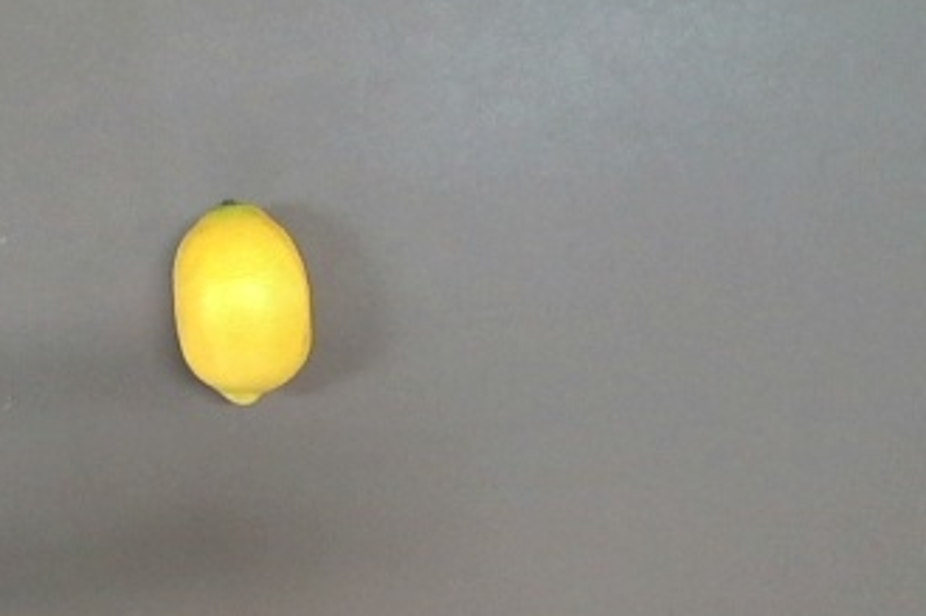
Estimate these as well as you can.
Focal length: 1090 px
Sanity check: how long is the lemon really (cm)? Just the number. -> 9.1
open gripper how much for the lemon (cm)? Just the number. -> 6.0
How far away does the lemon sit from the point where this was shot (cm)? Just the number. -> 47.9
